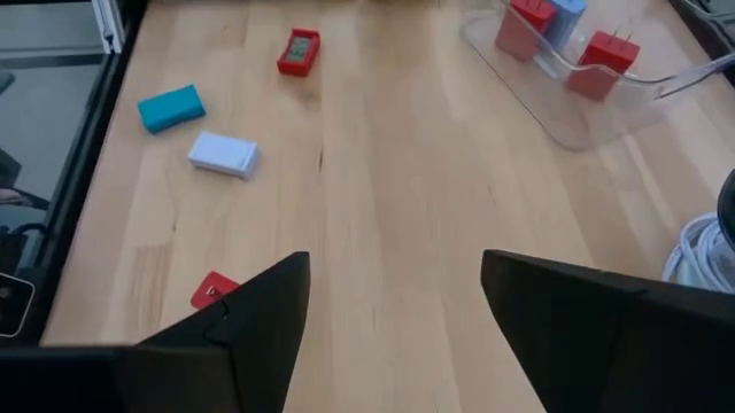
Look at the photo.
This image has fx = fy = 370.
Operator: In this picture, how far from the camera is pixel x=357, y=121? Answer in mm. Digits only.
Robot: 407
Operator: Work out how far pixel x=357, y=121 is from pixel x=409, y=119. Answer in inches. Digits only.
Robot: 2.2
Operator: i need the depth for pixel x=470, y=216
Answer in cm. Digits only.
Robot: 35.2
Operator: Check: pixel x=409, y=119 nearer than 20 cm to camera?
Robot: Nope
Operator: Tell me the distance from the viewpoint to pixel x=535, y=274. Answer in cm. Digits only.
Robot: 8.1
